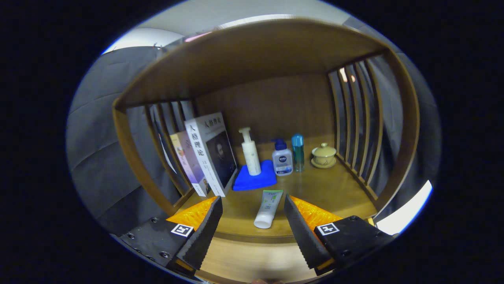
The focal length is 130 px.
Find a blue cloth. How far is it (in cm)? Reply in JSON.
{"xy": [247, 182], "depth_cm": 37.4}
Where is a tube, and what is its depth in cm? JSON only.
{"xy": [272, 195], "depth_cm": 31.0}
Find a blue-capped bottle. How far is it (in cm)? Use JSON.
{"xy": [298, 143], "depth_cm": 36.3}
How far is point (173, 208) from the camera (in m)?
0.278
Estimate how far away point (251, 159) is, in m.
0.402
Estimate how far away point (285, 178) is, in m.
0.389
